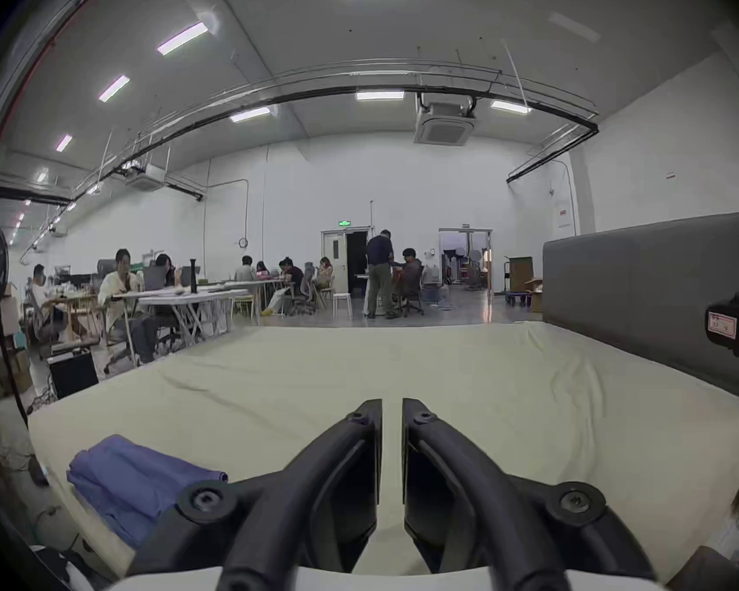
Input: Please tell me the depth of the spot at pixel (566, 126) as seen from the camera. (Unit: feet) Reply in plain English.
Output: In camera coordinates, the spot at pixel (566, 126) has a depth of 14.7 ft.
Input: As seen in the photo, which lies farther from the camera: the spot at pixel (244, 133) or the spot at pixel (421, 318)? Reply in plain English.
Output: Checking the spot at pixel (244, 133) against the spot at pixel (421, 318), the farther from the camera turns out to be the spot at pixel (244, 133).
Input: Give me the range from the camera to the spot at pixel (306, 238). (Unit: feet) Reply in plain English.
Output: Judging by eye, the spot at pixel (306, 238) is 23.8 ft from the camera.
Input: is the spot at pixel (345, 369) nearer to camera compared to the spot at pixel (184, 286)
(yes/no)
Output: yes
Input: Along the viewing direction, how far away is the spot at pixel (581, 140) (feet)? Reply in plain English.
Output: The spot at pixel (581, 140) has a depth from the camera of 10.6 ft.
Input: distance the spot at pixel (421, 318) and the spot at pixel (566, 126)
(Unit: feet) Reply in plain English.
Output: The vector from the spot at pixel (421, 318) to the spot at pixel (566, 126) has a length of 23.1 ft.
